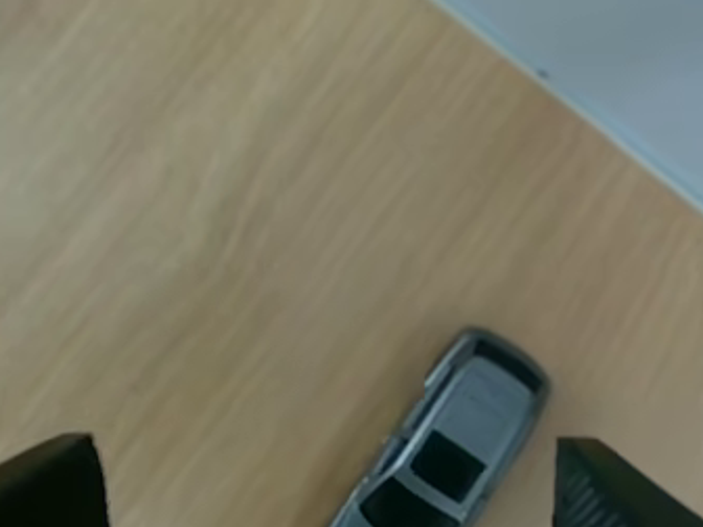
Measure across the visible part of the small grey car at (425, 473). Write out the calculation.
Physical size ≈ 2.4 cm
Opposite edges: (382, 447), (482, 508)
Size in the image = √((482 - 382)² + (508 - 447)²) = 117 px
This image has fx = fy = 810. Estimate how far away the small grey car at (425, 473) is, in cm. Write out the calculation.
Depth = focal length · physical size / size in the image = 810 · 2.4 / 117 = 16.6 cm
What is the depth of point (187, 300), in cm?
18.5
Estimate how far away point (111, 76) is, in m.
0.189
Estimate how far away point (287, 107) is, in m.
0.195
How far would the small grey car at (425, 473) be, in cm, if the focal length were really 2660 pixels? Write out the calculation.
Depth = focal length · physical size / size in the image = 2660 · 2.4 / 117 = 54.6 cm
